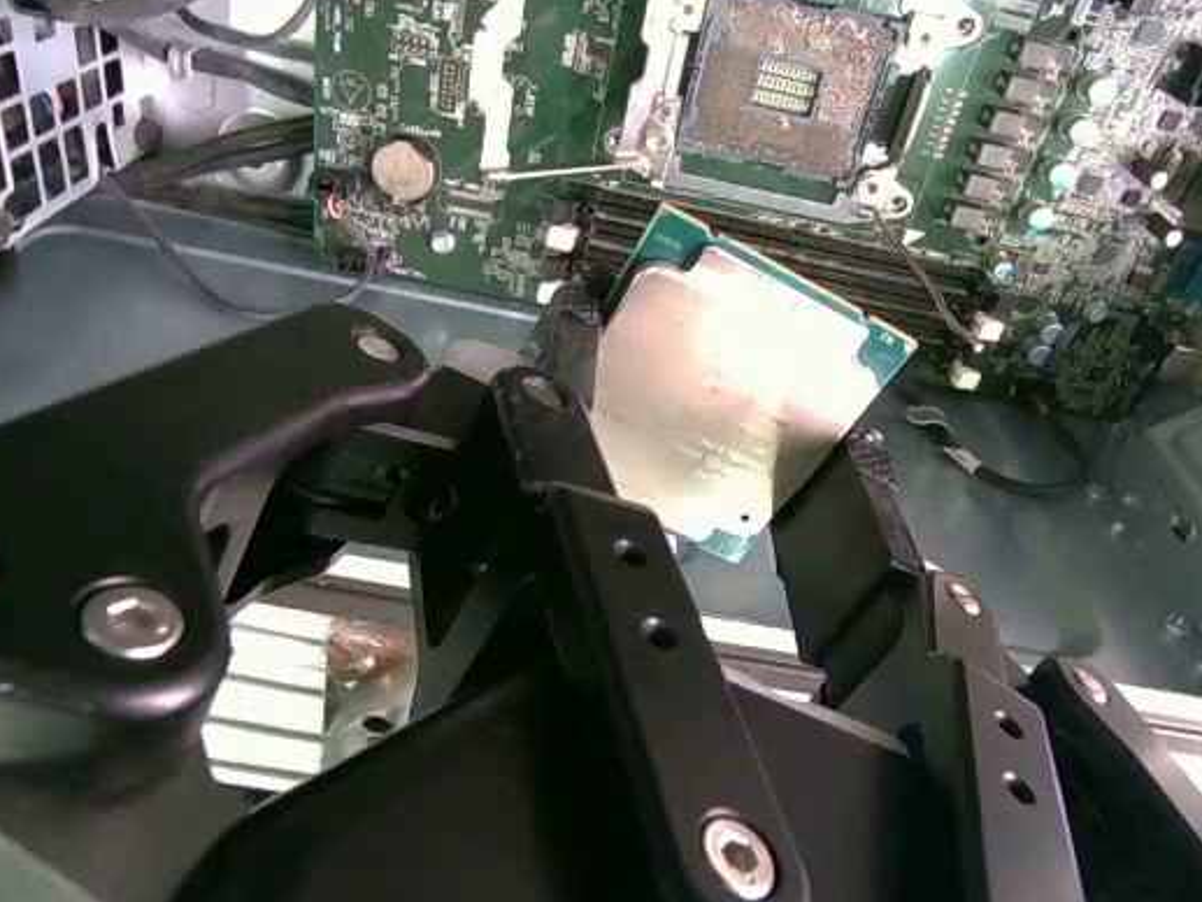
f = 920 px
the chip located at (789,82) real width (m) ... 0.057
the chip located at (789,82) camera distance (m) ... 0.279
